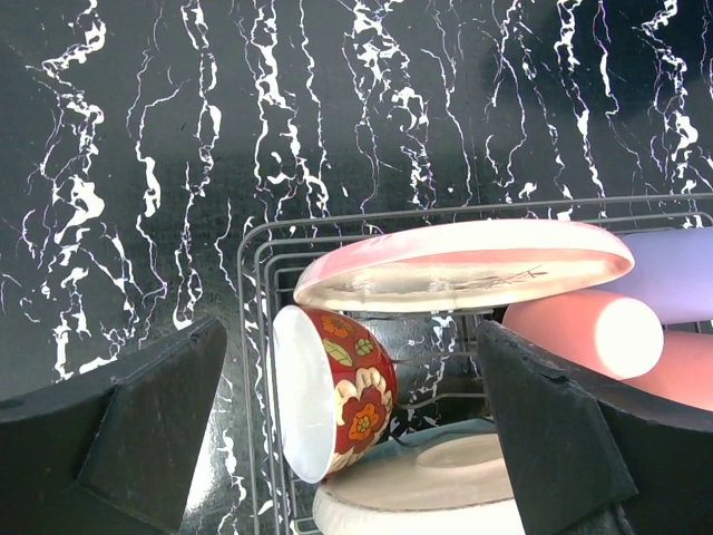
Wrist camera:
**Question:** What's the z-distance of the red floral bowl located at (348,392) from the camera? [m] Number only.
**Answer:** 0.248

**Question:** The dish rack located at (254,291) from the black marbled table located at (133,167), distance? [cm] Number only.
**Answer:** 14.9

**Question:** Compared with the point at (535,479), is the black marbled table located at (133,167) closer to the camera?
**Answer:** Nope.

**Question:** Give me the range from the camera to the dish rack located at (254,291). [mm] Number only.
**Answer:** 374

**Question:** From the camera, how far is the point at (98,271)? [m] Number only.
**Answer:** 0.356

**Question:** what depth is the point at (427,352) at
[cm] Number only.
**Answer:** 39.2

